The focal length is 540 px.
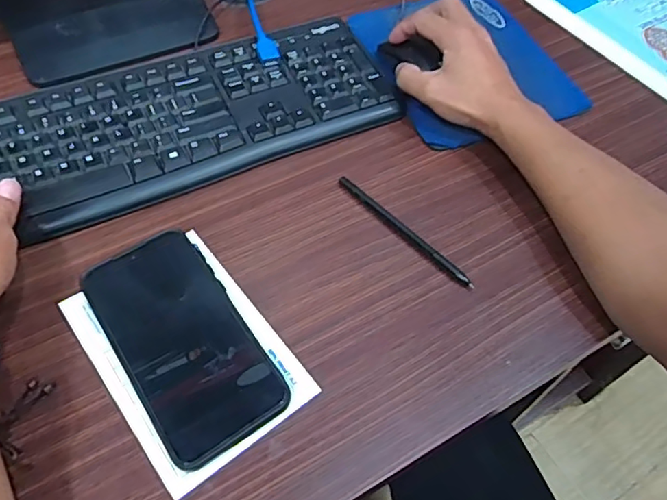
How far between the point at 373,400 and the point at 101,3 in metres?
0.483

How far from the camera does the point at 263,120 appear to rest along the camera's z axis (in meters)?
0.471

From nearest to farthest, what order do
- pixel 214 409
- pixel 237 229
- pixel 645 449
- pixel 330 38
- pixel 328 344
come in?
pixel 214 409
pixel 328 344
pixel 237 229
pixel 330 38
pixel 645 449

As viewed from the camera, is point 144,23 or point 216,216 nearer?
point 216,216

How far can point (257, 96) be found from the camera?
19.18 inches

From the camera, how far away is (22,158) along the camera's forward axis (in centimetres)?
43.8

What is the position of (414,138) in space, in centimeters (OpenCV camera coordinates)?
(7.3, -10.1, 48.8)

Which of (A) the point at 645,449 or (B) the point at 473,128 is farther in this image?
(A) the point at 645,449

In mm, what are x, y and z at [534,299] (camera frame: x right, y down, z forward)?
(149, 37, 399)

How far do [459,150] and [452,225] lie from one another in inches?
3.26

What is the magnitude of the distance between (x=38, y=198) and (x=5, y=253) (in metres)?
0.079

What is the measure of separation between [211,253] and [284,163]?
10.4 cm

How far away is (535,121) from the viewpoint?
43.3 centimetres

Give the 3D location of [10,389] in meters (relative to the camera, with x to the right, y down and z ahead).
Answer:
(-0.206, 0.089, 0.350)

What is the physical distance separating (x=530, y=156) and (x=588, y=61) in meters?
0.238

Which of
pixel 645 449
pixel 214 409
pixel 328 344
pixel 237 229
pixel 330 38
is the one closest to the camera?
pixel 214 409

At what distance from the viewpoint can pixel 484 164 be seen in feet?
1.541

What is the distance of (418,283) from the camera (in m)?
0.406

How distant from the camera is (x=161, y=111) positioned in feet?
1.547

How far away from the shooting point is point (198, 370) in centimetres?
34.7

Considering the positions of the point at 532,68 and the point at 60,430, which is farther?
the point at 532,68

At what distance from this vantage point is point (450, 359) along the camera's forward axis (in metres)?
0.370

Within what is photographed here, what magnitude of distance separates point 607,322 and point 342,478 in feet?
0.715
